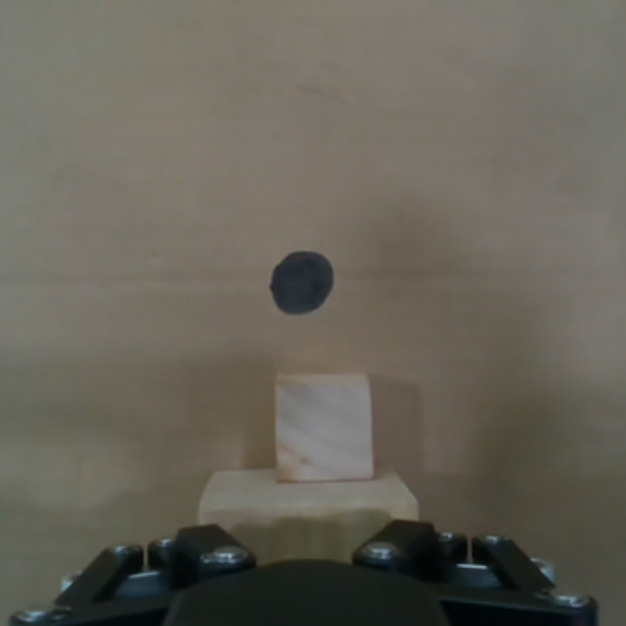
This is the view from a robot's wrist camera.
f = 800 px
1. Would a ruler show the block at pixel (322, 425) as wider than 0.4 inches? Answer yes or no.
yes
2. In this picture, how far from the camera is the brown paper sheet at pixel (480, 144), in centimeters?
28.0 centimeters, roughly.
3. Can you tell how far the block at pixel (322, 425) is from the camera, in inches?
Somewhere near 7.9 inches.
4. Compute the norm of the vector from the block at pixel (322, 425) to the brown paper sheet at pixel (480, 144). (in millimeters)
Roughly 130 millimeters in a straight line.
